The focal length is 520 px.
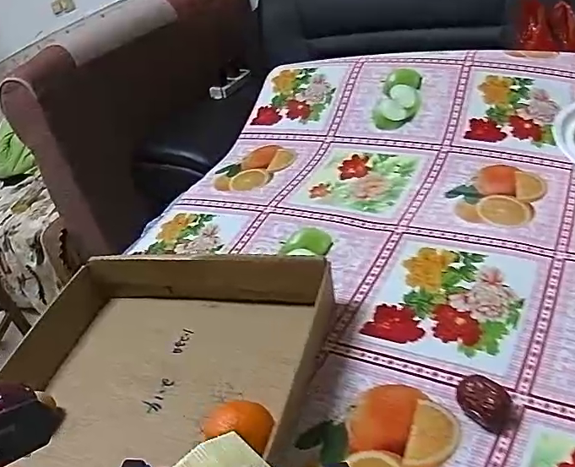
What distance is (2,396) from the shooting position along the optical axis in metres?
0.180

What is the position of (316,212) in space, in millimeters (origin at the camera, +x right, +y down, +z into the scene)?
(24, -18, 441)

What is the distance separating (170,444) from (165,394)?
0.131 feet

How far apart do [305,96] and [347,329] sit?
0.337 m

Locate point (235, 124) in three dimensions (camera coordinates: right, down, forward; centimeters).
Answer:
(-14.1, -31.6, 147.5)

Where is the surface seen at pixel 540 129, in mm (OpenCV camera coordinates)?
(233, -105, 437)

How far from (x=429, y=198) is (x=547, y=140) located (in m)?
0.135

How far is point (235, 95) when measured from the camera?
1633 millimetres

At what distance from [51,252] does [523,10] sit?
5.139 feet

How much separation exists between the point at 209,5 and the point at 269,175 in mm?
1400

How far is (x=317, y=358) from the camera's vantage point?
0.308 m

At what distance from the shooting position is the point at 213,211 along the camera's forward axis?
0.487 meters

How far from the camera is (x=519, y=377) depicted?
10.17 inches

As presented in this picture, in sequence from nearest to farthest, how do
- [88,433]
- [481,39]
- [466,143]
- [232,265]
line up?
[88,433]
[232,265]
[466,143]
[481,39]

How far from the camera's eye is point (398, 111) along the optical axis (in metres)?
0.516

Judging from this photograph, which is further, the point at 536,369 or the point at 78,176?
the point at 78,176

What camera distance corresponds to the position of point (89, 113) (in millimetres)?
1337

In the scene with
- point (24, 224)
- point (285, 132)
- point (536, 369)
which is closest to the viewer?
point (536, 369)

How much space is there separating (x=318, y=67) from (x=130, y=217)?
41.78 inches

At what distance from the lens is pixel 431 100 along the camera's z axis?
50.5 cm

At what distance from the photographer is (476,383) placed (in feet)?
0.798

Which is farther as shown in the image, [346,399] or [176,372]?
[176,372]

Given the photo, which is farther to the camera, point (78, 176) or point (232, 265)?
point (78, 176)
